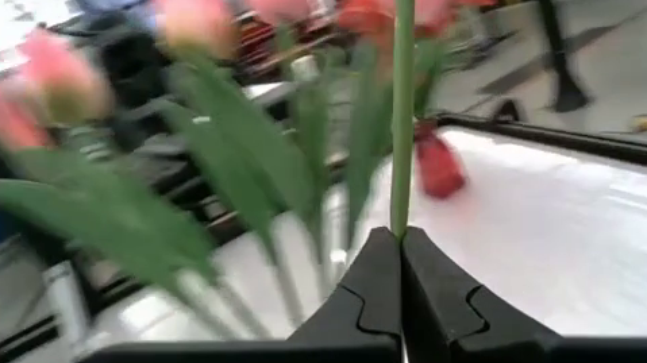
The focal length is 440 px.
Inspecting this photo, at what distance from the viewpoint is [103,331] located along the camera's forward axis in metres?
0.694

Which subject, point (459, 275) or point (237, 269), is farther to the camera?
point (237, 269)

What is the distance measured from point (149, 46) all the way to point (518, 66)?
400.1cm

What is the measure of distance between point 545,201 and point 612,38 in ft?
13.125

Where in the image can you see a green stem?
[403,92]

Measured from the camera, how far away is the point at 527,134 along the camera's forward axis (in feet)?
2.219

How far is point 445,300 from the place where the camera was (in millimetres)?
68

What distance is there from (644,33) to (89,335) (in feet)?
13.881

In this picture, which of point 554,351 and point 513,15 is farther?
point 513,15

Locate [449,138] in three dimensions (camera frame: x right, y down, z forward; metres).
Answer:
(0.243, -0.083, 0.824)

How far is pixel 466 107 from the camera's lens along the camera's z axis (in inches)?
136.95

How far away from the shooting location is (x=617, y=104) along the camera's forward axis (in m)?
2.504

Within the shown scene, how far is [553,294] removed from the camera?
378 millimetres

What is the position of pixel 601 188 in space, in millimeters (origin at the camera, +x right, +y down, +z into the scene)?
(323, 8, 481)

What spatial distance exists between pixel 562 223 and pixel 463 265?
0.384ft

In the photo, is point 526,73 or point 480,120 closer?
point 480,120

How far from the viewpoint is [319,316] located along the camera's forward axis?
0.216 feet

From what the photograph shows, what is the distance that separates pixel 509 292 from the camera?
15.84 inches
